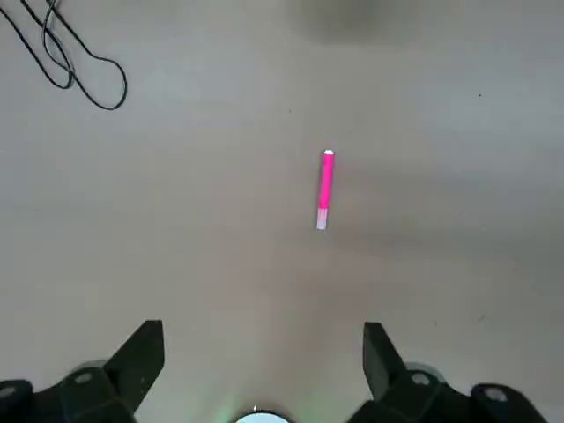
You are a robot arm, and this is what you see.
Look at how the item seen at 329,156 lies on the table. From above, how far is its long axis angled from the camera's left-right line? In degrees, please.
86
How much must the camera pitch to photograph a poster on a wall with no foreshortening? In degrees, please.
76
